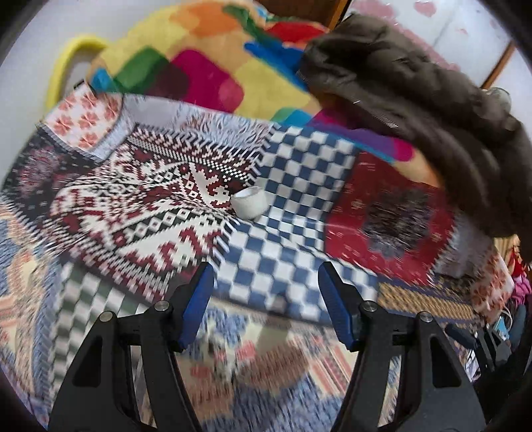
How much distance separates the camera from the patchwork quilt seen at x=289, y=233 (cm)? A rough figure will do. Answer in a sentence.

In this image, the depth of the patchwork quilt seen at x=289, y=233 is roughly 22 centimetres.

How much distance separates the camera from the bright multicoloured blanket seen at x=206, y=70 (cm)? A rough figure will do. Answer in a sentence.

In this image, the depth of the bright multicoloured blanket seen at x=206, y=70 is roughly 23 centimetres.

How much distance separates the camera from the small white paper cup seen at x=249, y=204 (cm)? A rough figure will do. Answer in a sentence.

In this image, the depth of the small white paper cup seen at x=249, y=204 is roughly 20 centimetres.

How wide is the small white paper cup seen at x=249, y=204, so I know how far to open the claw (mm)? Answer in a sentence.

From the image, the width of the small white paper cup seen at x=249, y=204 is estimated at 36 millimetres.

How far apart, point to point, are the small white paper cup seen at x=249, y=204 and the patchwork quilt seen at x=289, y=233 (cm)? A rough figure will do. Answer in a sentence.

The small white paper cup seen at x=249, y=204 and the patchwork quilt seen at x=289, y=233 sit about 5 centimetres from each other.

